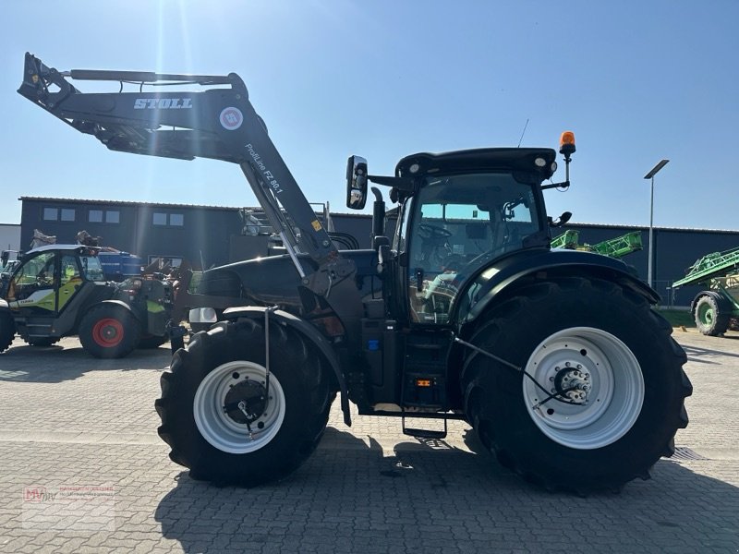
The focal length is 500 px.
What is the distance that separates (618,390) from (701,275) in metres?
17.8

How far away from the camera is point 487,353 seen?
11.9 feet

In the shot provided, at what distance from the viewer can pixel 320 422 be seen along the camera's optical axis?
146 inches

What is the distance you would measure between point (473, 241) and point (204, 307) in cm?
248

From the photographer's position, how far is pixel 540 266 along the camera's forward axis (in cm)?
373

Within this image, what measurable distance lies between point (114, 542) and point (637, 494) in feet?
11.9

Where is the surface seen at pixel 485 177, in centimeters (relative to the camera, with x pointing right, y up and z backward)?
(98, 84, -425)

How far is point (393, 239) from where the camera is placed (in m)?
4.60

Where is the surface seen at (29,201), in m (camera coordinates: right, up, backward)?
(-19.54, 4.32, -28.75)

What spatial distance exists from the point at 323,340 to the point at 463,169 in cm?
184

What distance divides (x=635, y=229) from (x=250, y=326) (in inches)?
1265

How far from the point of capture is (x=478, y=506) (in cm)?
349

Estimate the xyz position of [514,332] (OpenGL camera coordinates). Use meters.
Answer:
(1.06, -0.41, -3.64)

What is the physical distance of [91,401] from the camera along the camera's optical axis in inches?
252

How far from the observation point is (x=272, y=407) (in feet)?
12.5

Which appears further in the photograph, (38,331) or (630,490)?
(38,331)

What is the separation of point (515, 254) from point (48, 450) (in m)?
4.47

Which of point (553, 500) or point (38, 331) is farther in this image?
point (38, 331)

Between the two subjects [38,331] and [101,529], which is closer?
[101,529]

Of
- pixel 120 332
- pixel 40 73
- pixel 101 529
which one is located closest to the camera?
pixel 101 529

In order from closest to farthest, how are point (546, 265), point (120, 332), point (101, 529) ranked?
point (101, 529), point (546, 265), point (120, 332)

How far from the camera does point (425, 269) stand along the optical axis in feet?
14.0

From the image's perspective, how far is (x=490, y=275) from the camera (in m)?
3.92
